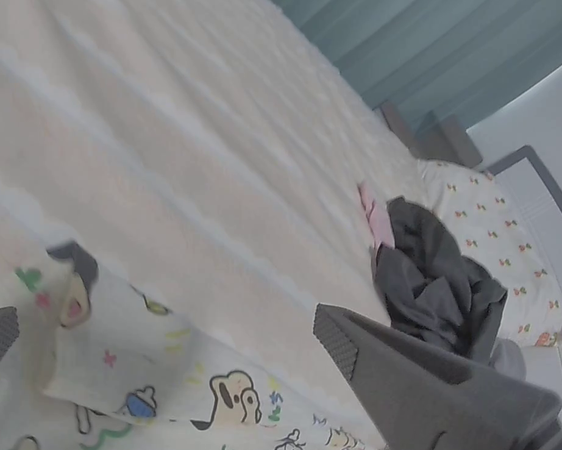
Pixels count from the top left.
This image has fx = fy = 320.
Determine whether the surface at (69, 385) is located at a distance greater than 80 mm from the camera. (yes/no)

Yes

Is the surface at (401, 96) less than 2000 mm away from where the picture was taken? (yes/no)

Yes

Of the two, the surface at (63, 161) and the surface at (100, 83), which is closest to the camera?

surface at (63, 161)

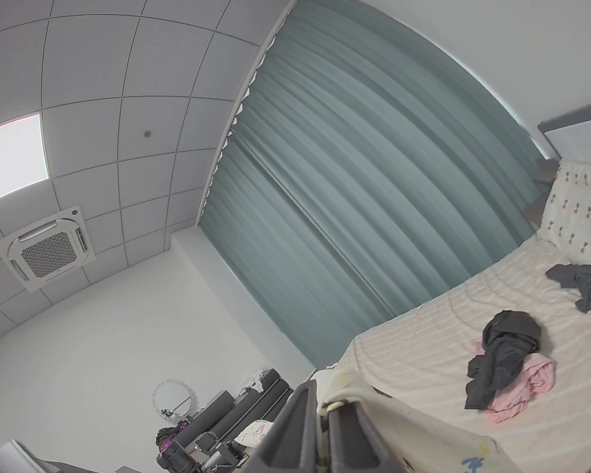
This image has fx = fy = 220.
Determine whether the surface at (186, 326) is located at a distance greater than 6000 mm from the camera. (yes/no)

No

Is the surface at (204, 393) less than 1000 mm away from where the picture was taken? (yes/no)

No

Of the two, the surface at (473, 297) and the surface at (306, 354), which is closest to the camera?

surface at (473, 297)

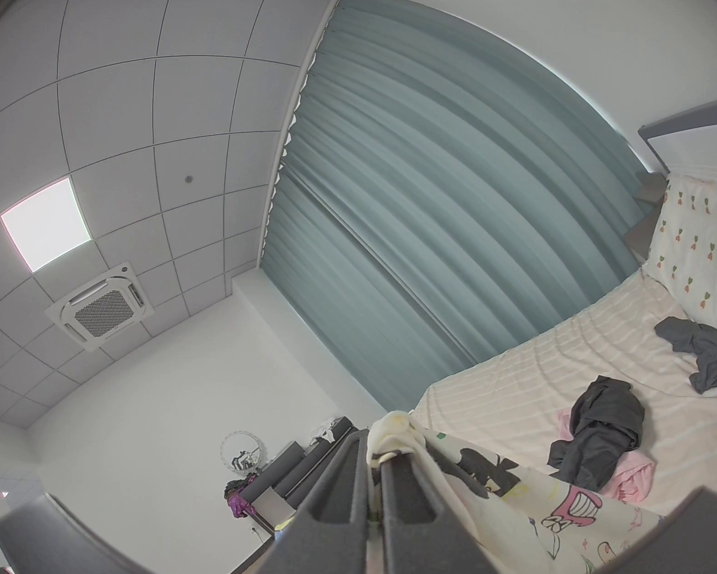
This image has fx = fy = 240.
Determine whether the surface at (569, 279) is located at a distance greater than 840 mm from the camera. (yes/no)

Yes

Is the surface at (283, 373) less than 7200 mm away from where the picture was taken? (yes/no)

Yes

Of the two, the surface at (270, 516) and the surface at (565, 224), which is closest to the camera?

surface at (565, 224)

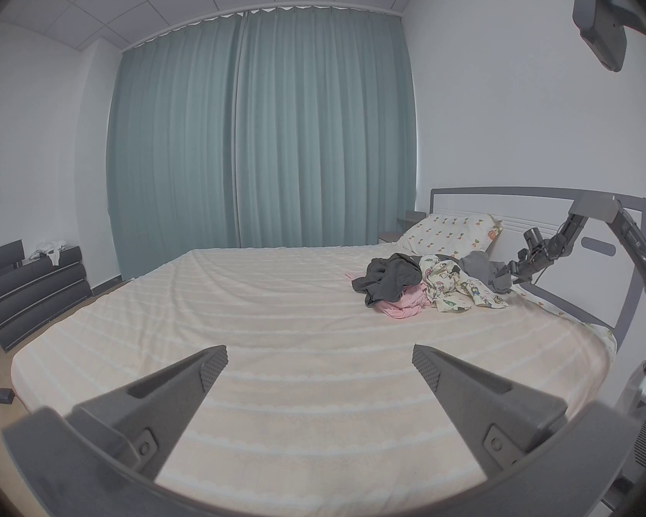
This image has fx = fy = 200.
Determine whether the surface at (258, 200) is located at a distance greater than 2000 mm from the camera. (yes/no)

No

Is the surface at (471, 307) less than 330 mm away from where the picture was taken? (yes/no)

No

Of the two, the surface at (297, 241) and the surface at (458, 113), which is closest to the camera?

surface at (458, 113)

